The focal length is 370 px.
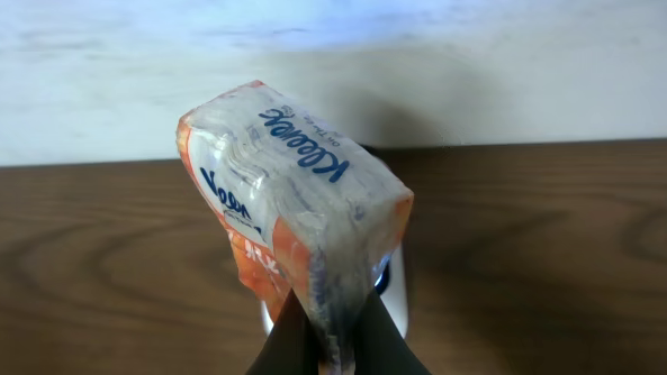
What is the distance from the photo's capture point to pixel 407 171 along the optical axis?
334 mm

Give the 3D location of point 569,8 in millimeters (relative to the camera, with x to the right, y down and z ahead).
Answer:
(131, -100, 202)

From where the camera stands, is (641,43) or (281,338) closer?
(281,338)

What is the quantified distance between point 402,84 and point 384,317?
21.1 centimetres

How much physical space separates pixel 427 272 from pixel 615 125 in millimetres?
191

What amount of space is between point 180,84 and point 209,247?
0.140 meters

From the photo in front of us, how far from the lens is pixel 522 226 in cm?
30.3

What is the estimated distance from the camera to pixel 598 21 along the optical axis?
0.210 metres

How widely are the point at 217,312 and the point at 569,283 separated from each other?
0.897 feet

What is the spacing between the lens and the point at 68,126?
30.6cm

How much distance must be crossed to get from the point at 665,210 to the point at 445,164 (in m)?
0.173

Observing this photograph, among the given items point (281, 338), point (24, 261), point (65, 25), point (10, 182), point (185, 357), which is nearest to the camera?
point (281, 338)

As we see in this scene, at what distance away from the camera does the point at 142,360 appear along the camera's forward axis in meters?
0.280

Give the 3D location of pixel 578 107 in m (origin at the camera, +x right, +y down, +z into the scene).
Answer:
(0.184, -0.060, 0.275)

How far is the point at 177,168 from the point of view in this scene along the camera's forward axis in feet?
1.172

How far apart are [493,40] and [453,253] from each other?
16.1cm

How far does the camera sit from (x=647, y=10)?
0.204 metres

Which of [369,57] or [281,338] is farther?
[369,57]

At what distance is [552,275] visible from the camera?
0.930ft

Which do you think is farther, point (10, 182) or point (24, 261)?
point (10, 182)

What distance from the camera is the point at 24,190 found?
362 millimetres

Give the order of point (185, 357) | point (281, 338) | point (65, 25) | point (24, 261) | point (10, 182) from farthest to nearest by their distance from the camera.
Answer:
point (10, 182), point (24, 261), point (185, 357), point (65, 25), point (281, 338)

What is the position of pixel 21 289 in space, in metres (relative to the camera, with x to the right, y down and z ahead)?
(-0.276, 0.090, 0.314)
